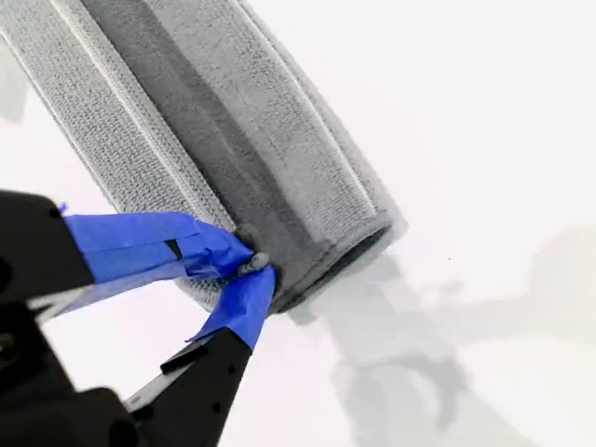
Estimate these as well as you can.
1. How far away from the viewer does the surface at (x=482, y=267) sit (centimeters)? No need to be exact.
Approximately 17cm.
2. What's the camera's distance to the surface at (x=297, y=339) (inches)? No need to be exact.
Approximately 8in.
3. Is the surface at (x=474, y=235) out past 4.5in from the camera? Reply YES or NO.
YES.
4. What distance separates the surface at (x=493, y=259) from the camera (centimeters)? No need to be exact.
Approximately 16cm.
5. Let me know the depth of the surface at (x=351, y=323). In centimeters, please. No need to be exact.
Approximately 19cm.
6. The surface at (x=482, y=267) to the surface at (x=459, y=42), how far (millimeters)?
Approximately 86mm.
